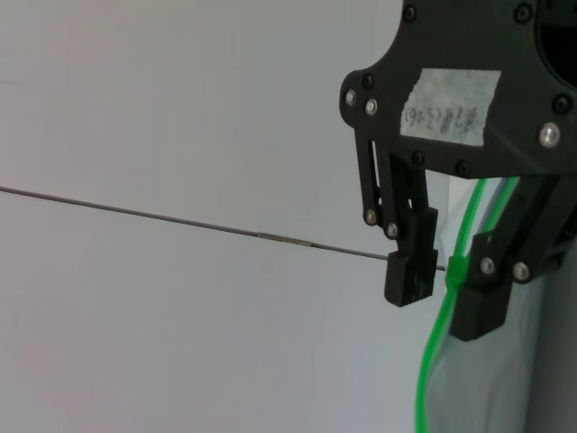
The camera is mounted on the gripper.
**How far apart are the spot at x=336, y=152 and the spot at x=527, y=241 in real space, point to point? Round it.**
33 cm

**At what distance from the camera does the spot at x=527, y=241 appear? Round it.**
14 cm

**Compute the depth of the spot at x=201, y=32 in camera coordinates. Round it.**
44 cm

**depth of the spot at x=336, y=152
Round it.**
46 cm

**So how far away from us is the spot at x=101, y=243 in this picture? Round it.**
43 cm

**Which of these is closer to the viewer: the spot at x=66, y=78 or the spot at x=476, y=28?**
the spot at x=476, y=28

